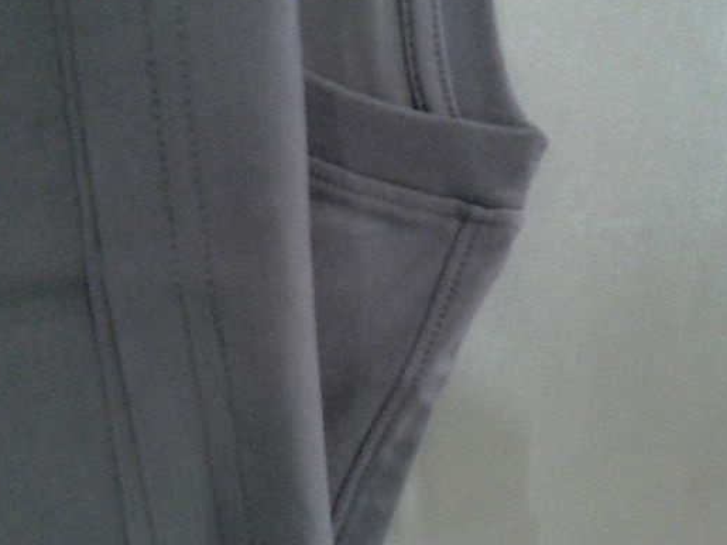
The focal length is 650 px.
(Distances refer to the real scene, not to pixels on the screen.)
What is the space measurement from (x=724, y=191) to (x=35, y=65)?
0.546 feet

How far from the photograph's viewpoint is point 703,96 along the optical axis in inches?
6.68

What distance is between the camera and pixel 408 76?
147mm

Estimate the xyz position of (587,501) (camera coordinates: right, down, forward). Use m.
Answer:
(0.058, 0.060, 0.167)

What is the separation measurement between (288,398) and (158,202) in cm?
4.6

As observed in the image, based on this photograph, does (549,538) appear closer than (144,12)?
No

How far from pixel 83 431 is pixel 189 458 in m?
0.022

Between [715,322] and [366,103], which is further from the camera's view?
[715,322]

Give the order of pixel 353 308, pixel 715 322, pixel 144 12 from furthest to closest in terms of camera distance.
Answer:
pixel 715 322 > pixel 353 308 > pixel 144 12

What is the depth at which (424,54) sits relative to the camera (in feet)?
0.483

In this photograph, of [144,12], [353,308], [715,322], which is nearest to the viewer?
[144,12]

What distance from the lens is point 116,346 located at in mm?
133

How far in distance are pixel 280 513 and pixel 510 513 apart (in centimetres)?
6.2

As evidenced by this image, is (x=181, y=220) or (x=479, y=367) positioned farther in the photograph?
(x=479, y=367)

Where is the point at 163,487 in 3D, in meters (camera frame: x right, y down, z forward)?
(-0.041, 0.045, 0.134)

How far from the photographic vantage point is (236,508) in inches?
5.25

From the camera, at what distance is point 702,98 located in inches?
6.68

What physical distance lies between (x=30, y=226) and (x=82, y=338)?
24 millimetres

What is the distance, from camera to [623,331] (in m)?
0.167

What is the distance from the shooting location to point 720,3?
17.0cm

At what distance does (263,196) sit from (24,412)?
65 mm

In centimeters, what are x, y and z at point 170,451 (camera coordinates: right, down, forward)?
(-4.0, 3.7, 13.4)

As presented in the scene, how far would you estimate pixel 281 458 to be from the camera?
0.432ft
